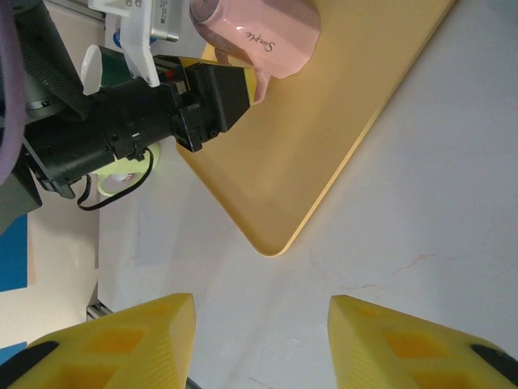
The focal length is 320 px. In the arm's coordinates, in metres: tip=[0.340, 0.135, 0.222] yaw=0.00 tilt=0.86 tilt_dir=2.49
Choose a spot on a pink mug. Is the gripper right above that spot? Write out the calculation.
Pink mug: at (272, 34)
Spot straight below the gripper: (443, 240)
Error right in the image ≈ -0.122 m
Error up in the image ≈ 0.180 m
Image right, in the arm's axes = (cos(yaw), sin(yaw)) = (cos(0.00), sin(0.00)) = (1.000, 0.000)
Image up, in the arm's axes = (-sin(yaw), cos(yaw)) = (0.000, 1.000)
Move = error right * image right + error up * image up = -0.122 * (1.000, 0.000) + 0.180 * (0.000, 1.000) = (-0.122, 0.180) m
New position = tip + move = (0.340, 0.135) + (-0.122, 0.180) = (0.218, 0.315) m
Length of the move = sqrt((-0.122)^2 + 0.180^2) = 0.217 m
Lined up (within 0.02 m)? 0.217 >= 0.02, so no
